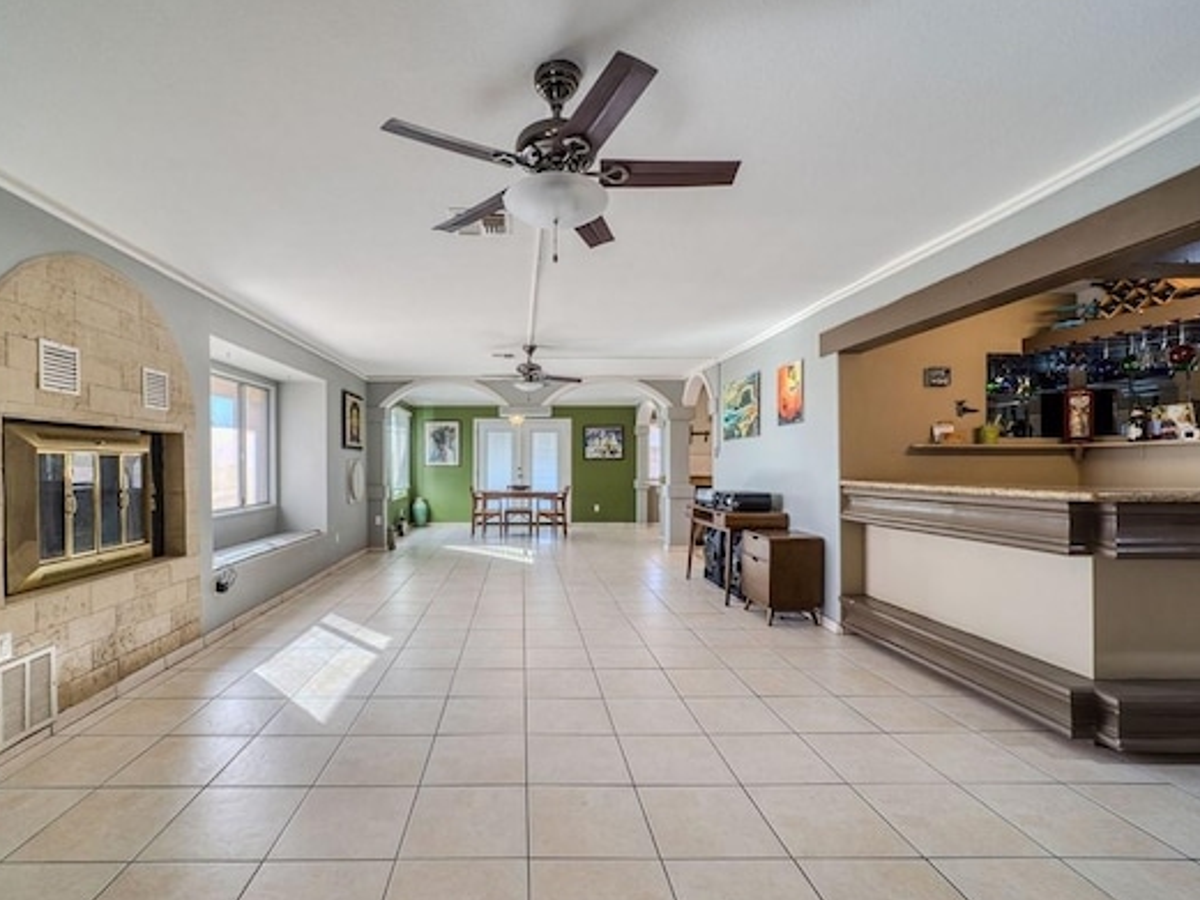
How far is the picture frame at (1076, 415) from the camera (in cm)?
408.6
